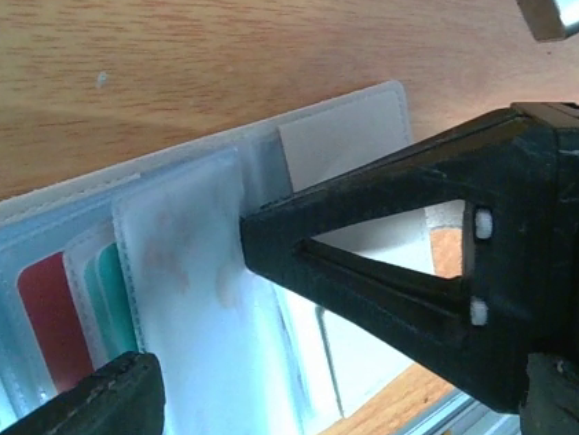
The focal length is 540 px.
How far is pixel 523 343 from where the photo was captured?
0.372 feet

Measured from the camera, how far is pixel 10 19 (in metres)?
0.11

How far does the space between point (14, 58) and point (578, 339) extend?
12.8 cm

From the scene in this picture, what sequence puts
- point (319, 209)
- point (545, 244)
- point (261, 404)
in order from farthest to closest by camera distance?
1. point (261, 404)
2. point (319, 209)
3. point (545, 244)

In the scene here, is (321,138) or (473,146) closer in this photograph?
(473,146)

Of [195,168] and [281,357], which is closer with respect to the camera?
[195,168]

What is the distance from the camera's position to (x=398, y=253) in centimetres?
19.1

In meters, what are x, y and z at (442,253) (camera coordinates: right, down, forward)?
(0.065, 0.016, 0.225)

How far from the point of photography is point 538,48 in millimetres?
261

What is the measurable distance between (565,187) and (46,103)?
0.358ft

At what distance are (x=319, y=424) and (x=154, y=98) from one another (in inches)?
4.65

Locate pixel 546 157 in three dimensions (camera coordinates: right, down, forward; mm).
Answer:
(51, -12, 101)

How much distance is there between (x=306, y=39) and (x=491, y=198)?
0.267ft

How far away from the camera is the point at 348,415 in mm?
185

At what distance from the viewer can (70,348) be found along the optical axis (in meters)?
0.13

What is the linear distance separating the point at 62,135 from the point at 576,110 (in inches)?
4.92

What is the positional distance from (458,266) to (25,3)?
19.0cm

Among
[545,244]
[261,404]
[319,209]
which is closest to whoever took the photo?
[545,244]

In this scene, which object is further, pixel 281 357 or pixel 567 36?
pixel 281 357

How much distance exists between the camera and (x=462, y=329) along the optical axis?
0.12 m

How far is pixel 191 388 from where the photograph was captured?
0.466 ft

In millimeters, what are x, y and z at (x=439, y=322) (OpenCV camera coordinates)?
(37, 26, 129)

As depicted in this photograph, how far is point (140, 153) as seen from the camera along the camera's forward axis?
13.3 cm
